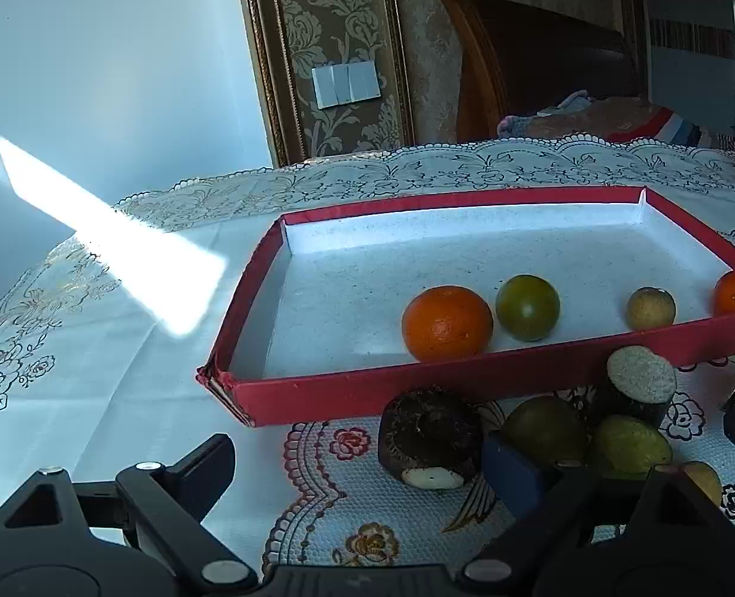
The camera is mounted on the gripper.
> How much further from the camera does pixel (613, 251) appear to be than the green fruit located at (527, 305), in centimetres? Answer in JSON.
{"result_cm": 8.7}
> How much further from the camera does the wooden headboard located at (537, 54) appear to be than the red tray located at (483, 379), in centimetres? Answer in JSON.
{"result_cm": 110.4}
> How much further from the camera does pixel (525, 111) appear to be than pixel (368, 284), in centimetres? Answer in JSON.
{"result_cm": 92.5}
> How much further from the camera does the small brown fruit located at (650, 308) appear to be than pixel (671, 429), in centimetres? Answer in JSON.
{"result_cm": 3.9}
> How much further from the camera does pixel (432, 139) appear to be than pixel (254, 123), in centimetres? Answer in JSON.
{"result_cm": 39.3}
> I need to know: is pixel (641, 461) over 7 centimetres from the camera? Answer in JSON.
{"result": true}
> How far is the green fruit located at (527, 305) located from the red tray located at (483, 379), in centimetres? Answer in JSON.
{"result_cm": 5.3}
